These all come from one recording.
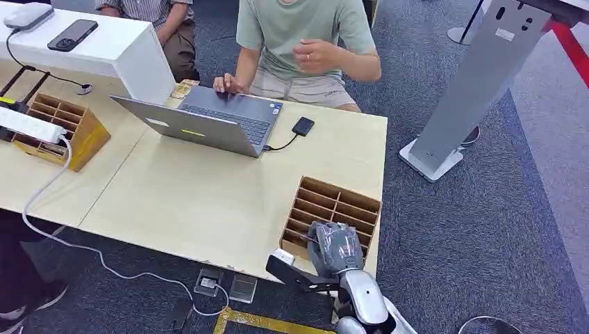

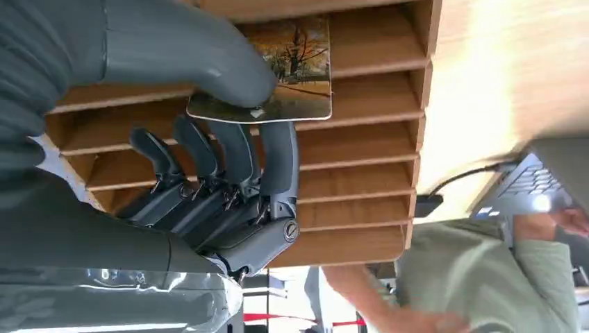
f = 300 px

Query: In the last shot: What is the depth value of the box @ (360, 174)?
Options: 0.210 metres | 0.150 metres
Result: 0.210 metres
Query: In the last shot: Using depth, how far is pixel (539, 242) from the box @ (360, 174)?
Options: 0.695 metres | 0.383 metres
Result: 0.695 metres
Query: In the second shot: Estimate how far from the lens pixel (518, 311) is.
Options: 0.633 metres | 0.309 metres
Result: 0.633 metres
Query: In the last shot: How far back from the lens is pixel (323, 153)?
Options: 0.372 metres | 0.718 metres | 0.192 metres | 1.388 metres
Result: 0.192 metres
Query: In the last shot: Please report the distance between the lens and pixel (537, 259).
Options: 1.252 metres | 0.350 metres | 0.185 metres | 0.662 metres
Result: 0.662 metres
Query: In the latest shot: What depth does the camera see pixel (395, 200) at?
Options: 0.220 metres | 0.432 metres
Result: 0.220 metres
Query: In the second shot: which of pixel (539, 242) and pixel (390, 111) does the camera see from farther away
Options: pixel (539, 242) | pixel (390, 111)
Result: pixel (539, 242)
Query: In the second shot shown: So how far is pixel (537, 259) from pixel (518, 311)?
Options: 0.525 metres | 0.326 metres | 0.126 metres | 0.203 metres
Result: 0.126 metres
